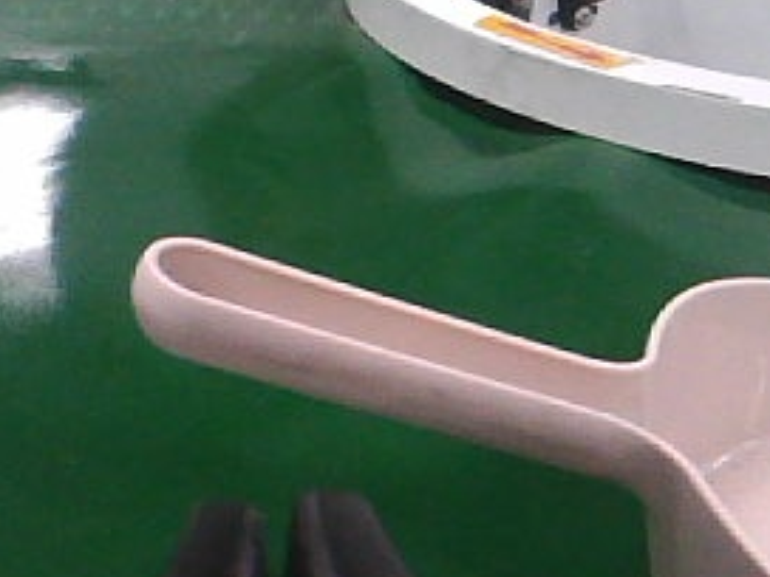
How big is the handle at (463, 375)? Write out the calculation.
True span ≈ 11.5 cm
Endpoints: (133, 281), (642, 427)
Span in the image = √((642 − 133)² + (427 − 281)²) = 530 px
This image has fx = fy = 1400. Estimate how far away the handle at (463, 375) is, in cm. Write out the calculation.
Distance = focal length × true span / span in the image = 1400 × 11.5 / 530 = 30.4 cm
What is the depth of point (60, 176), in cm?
59.5
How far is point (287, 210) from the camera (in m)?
0.574
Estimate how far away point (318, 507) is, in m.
0.112
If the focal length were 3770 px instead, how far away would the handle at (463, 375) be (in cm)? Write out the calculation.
Distance = focal length × true span / span in the image = 3770 × 11.5 / 530 = 81.8 cm
